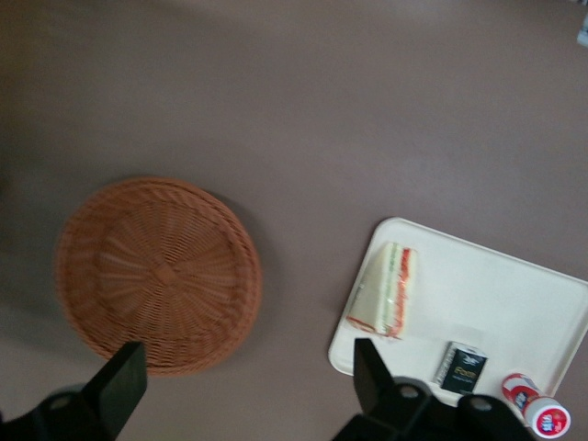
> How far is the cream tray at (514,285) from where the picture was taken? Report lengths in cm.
The cream tray at (514,285) sits about 55.6 cm away.
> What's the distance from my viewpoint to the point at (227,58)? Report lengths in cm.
Depth: 50.3 cm.
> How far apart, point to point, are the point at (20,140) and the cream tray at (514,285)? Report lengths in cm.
Close to 78.2 cm.
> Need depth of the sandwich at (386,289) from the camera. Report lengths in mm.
Looks like 554 mm.
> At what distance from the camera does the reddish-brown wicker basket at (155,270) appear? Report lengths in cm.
The depth is 54.3 cm.
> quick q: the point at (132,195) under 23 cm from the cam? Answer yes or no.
no
